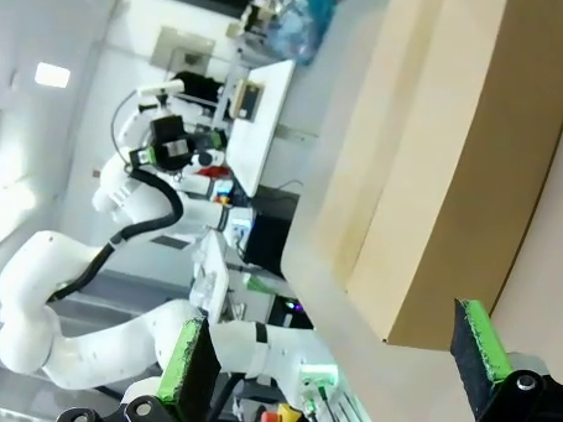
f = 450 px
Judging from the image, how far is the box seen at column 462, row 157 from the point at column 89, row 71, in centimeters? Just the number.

542.7

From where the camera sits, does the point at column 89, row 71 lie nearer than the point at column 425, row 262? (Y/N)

N

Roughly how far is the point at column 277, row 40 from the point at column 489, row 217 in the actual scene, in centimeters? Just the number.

391.8

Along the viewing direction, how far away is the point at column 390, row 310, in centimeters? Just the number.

36.7

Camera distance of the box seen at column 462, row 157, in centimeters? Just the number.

32.7

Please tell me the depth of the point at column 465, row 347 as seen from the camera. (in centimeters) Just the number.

12.1

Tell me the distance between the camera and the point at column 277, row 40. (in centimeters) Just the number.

393.0

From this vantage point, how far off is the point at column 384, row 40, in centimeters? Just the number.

51.5

